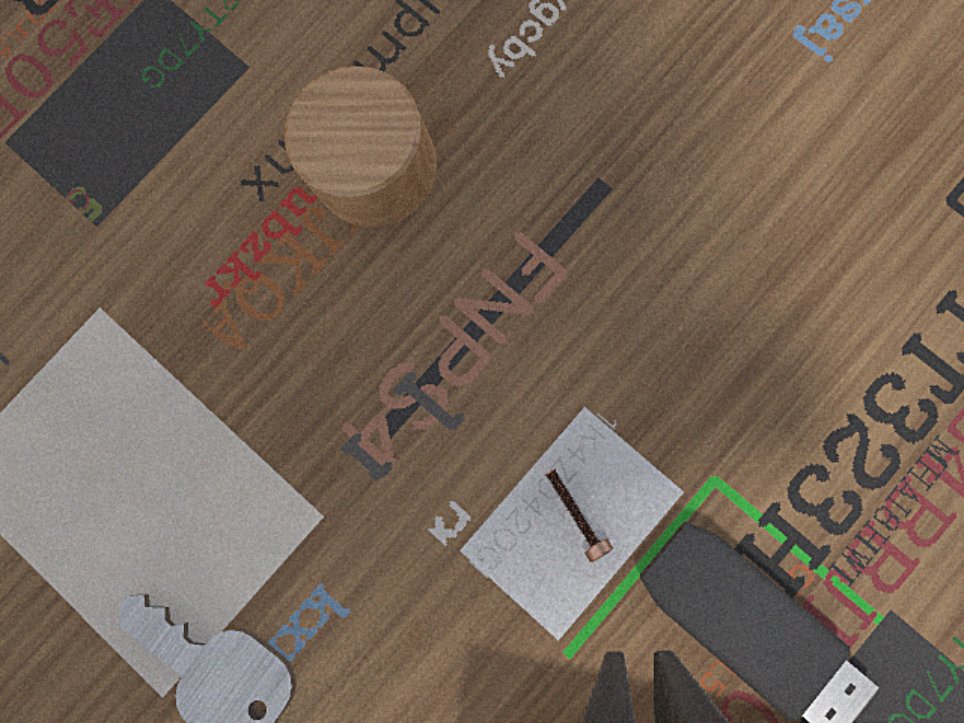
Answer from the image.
TCP approach offset of the bolt at (582, 524): 7.0 centimetres
tip-to-cylinder at (362, 145) offset: left 5.1 centimetres, up 7.4 centimetres, forward 8.1 centimetres
range to the key at (213, 666) from gripper tips: 10.9 centimetres
the plug at (755, 628) distance (gripper tips): 6.6 centimetres
TCP approach offset of pixel (473, 646): 6.6 centimetres
